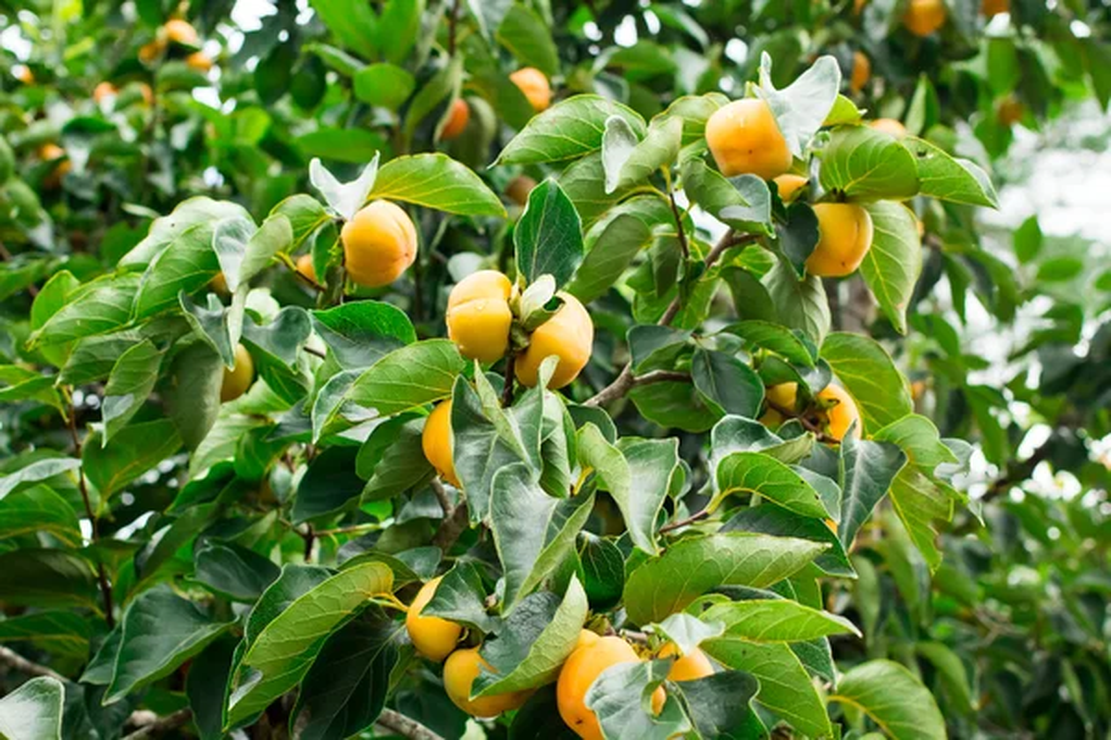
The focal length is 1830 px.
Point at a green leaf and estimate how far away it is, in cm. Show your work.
Location: (711, 570)
Endpoints: (624, 594), (823, 544)
Size in the image = sqrt((823 - 624)**2 + (594 - 544)**2) = 205 px
Real size ~ 12.5 cm
Distance from the camera = focal length * real size / size in the image = 1830 * 12.5 / 205 = 111.6 cm
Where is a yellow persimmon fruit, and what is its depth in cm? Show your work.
Location: (560, 345)
Endpoints: (530, 387), (584, 308)
Size in the image = sqrt((584 - 530)**2 + (387 - 308)**2) = 96 px
Real size ~ 6.2 cm
Distance from the camera = focal length * real size / size in the image = 1830 * 6.2 / 96 = 118.2 cm
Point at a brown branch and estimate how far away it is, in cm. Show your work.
Location: (91, 522)
Endpoints: (71, 404), (112, 628)
Size in the image = sqrt((112 - 71)**2 + (628 - 404)**2) = 228 px
Real size ~ 18.5 cm
Distance from the camera = focal length * real size / size in the image = 1830 * 18.5 / 228 = 148.5 cm
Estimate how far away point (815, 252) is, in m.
1.323
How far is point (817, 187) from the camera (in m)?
1.346
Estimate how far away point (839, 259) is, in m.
1.317
